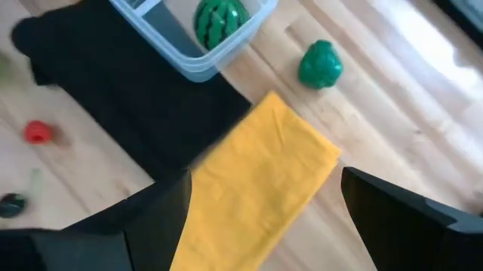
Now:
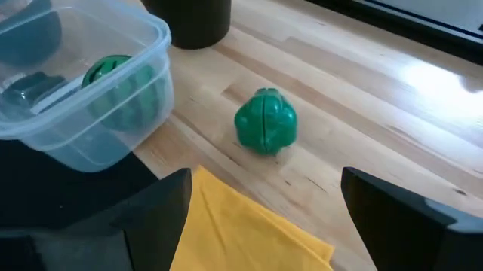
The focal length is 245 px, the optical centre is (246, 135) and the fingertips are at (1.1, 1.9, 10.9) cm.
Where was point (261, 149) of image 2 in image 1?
[313, 86]
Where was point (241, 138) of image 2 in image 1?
[301, 76]
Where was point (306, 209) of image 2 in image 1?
[329, 127]
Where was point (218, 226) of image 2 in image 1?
[279, 129]
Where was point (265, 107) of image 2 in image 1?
[326, 60]
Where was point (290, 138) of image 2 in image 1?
[333, 83]
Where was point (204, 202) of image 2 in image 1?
[273, 114]
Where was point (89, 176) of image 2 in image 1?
[193, 84]
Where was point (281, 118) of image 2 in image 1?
[334, 70]
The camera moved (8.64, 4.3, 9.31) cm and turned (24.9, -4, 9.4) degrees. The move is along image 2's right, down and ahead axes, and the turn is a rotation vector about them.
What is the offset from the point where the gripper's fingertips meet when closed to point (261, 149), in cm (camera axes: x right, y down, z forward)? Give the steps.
In image 1: (313, 86)
Lens distortion: small
With the camera's turn undone = (313, 86) rotated by (-24.9, 4, -9.4) degrees = (332, 182)
Disparity in x = 332 - 261 = 71 px
Pixels from centre = 332 - 246 = 86 px
Depth = (focal length * move right - pixels from centre * move ahead) / disparity = (245 * 8.64 - 86 * 9.31) / 71 = (2116.8 - 800.66) / 71 = 1316.14 / 71 = 18.5 cm
Right of the camera = (x - centre x) * depth / focal length = (261 - 246) * 18.5 / 245 = 1.1 cm
Down from the camera = (y - centre y) * depth / focal length = (149 - 135) * 18.5 / 245 = 1.1 cm
Offset = (right, down, depth) - fingertips = (1.1, 1.1, 18.5) - (1.1, 1.9, 10.9) = (0.0, -0.8, 7.6) cm
Between the fingers? no
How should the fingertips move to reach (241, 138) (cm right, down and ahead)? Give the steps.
In image 1: (301, 76)
Lens distortion: small
With the camera's turn undone = (301, 76) rotated by (-24.9, 4, -9.4) degrees = (317, 174)
Disparity in x = 317 - 241 = 76 px
Pixels from centre = 317 - 246 = 71 px
Depth = (focal length * move right - pixels from centre * move ahead) / disparity = (245 * 8.64 - 71 * 9.31) / 76 = (2116.8 - 661.01) / 76 = 1455.79 / 76 = 19.2 cm
Right of the camera = (x - centre x) * depth / focal length = (241 - 246) * 19.2 / 245 = -0.4 cm
Down from the camera = (y - centre y) * depth / focal length = (138 - 135) * 19.2 / 245 = 0.2 cm
Offset = (right, down, depth) - fingertips = (-0.4, 0.2, 19.2) - (1.1, 1.9, 10.9) = (-1.5, -1.7, 8.3) cm
Between the fingers? no
